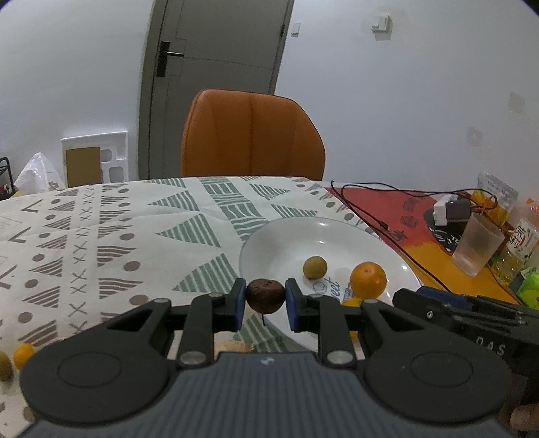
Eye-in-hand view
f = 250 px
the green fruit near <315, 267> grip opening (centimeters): 2.7
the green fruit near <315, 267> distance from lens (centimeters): 26.5
